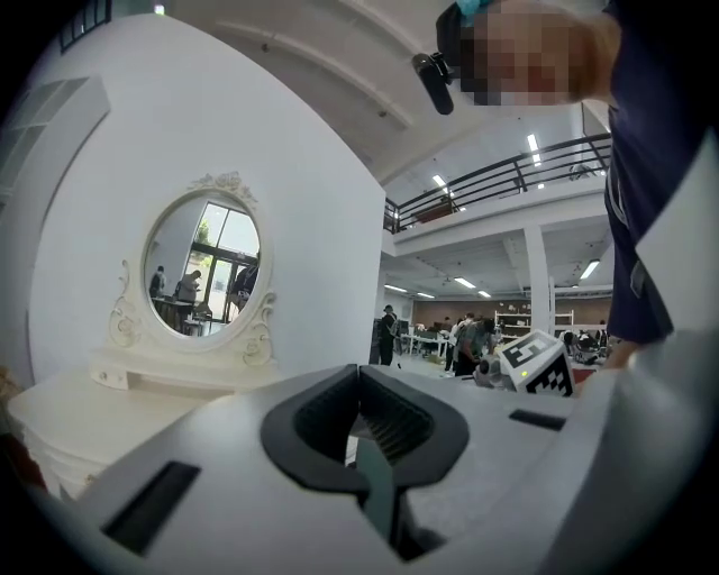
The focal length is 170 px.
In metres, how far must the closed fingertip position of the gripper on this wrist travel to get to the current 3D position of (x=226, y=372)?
0.68

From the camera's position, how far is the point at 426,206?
11.022ft

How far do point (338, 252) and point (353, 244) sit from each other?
4.61 inches

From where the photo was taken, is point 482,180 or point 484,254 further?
point 484,254

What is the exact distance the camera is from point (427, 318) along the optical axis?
5469 millimetres

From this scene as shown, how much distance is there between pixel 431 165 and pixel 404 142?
3.212ft

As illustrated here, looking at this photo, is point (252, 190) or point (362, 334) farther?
point (362, 334)

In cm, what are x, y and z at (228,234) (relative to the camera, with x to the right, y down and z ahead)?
(-52.0, -19.2, 56.7)

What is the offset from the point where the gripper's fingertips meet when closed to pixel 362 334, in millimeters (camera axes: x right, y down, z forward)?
(11, 246, 837)

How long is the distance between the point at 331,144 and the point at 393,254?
105.90 inches

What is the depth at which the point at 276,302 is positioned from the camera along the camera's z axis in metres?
0.67

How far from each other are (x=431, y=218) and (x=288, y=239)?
3.18 meters

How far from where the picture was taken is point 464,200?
2621 millimetres

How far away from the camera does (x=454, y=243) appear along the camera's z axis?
7.918 ft

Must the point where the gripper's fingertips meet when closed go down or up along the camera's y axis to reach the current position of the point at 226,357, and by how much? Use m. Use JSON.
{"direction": "down", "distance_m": 0.226}

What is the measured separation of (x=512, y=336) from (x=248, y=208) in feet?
23.98

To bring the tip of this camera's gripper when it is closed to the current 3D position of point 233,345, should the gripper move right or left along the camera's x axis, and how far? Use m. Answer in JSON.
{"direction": "left", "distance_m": 0.474}

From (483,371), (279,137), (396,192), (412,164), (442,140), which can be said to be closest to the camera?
(483,371)

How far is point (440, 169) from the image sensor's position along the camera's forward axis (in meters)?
3.78

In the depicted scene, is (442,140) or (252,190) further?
(442,140)

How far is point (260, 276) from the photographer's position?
24.24 inches

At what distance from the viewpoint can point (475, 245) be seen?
7.626 ft

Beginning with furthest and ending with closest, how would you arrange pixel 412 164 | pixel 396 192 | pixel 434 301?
pixel 434 301, pixel 396 192, pixel 412 164

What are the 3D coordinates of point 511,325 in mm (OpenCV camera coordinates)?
(5317, 1505, 4636)

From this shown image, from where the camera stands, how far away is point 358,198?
3.288 ft

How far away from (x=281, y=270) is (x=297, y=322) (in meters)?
0.24

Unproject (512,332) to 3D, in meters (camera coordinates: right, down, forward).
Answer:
(5.338, 1.773, 4.563)
